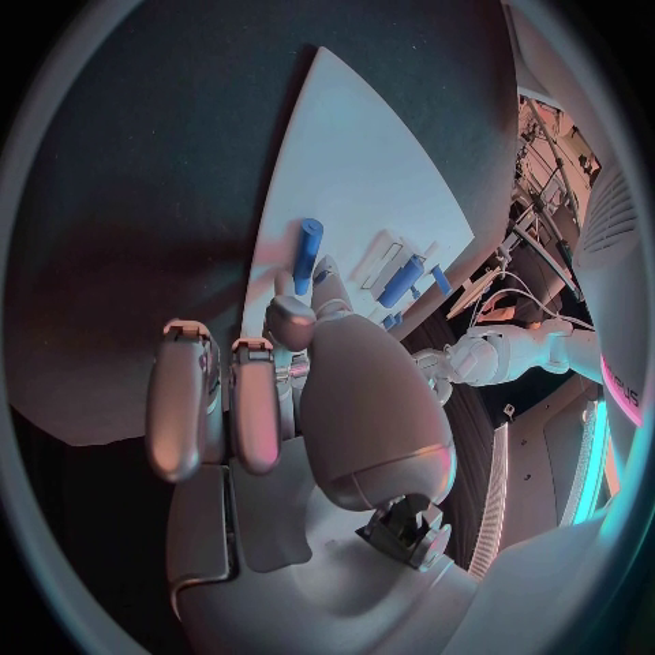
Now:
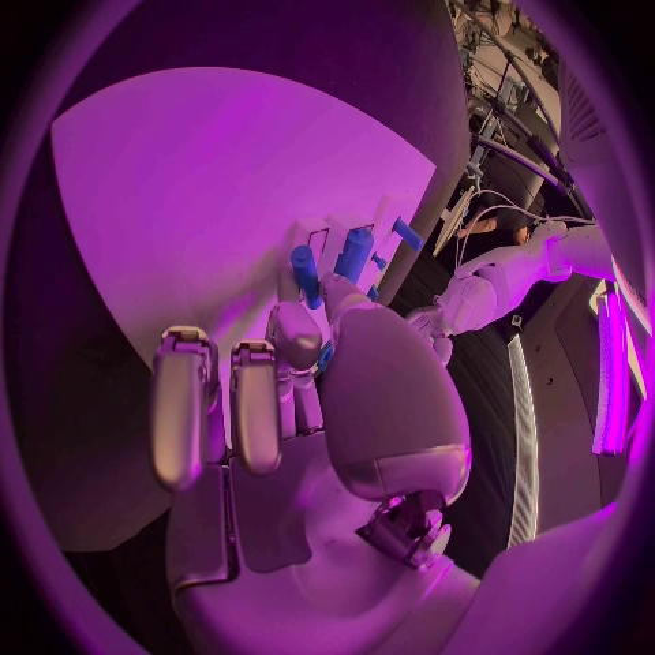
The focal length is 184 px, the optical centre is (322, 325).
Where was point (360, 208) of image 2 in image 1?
[418, 243]
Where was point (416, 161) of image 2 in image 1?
[462, 226]
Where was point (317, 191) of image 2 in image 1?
[402, 217]
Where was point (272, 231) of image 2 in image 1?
[371, 227]
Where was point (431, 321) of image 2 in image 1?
[439, 363]
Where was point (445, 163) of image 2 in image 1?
[481, 236]
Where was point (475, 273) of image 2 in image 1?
[484, 337]
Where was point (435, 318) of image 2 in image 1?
[443, 362]
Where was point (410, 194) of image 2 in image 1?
[450, 250]
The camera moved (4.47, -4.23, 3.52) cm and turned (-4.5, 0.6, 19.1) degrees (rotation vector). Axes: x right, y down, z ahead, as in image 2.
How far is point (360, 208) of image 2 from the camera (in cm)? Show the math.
Same point in image 1: (418, 243)
Lens distortion: too large to triangulate
Depth ≈ 15.6 cm
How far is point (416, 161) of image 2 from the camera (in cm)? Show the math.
Same point in image 1: (462, 226)
Lens distortion: too large to triangulate
Depth ≈ 17.9 cm
